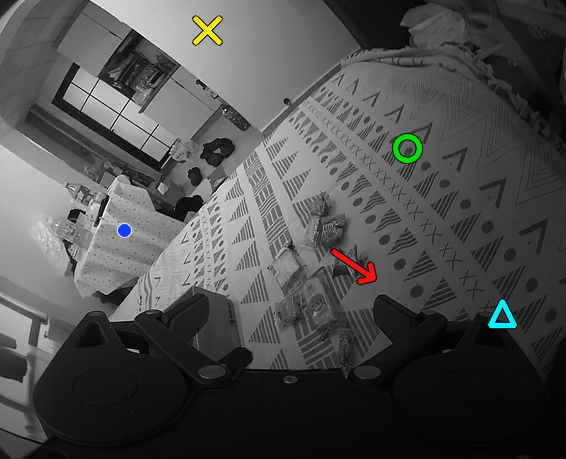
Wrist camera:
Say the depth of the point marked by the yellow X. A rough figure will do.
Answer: 1082mm.
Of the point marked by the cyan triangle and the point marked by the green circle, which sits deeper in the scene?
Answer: The point marked by the green circle.
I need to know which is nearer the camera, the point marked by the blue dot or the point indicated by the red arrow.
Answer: The point indicated by the red arrow.
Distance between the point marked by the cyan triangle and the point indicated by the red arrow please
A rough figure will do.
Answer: 181mm.
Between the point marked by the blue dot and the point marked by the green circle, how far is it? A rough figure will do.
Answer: 1036mm.
